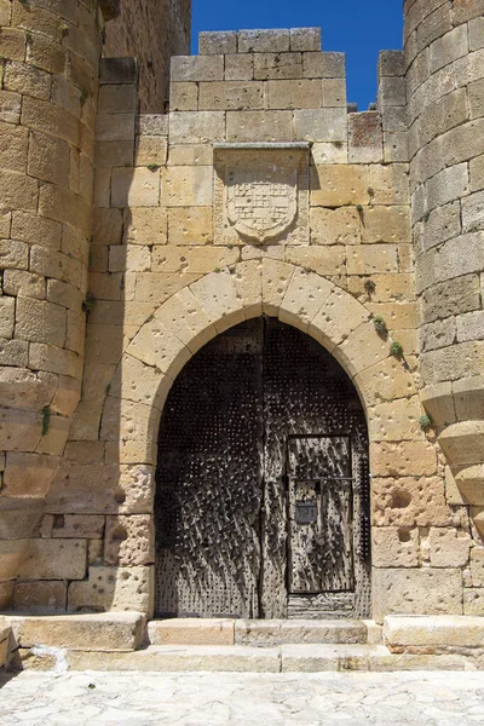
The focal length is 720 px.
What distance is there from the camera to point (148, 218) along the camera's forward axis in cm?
588

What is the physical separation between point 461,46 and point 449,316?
209 centimetres

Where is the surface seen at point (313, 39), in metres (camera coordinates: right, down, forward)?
(0.61, -2.75, 6.08)

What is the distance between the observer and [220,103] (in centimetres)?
603

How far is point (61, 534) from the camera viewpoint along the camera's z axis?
213 inches

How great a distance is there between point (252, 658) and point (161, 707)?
3.12 feet

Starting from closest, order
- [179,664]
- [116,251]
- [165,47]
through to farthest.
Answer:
[179,664]
[116,251]
[165,47]

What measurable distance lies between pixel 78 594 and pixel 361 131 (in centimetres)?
431

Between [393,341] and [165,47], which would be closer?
[393,341]

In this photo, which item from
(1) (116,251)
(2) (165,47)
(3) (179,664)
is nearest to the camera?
(3) (179,664)

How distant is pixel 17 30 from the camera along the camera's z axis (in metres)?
5.43

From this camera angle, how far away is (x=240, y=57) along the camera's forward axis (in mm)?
6090

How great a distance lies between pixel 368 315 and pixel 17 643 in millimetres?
3509

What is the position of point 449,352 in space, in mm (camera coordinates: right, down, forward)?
(1514, -75, 5230)

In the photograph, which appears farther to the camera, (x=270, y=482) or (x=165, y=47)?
(x=165, y=47)

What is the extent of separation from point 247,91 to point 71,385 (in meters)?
2.86

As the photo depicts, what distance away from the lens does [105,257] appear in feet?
19.2

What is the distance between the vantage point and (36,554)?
5.38 metres

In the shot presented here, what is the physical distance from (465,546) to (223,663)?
76.0 inches

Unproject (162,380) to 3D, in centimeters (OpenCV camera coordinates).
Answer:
(-62, 14, 559)

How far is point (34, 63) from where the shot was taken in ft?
17.9

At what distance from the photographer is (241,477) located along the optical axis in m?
5.86

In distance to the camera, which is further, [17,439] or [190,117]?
[190,117]
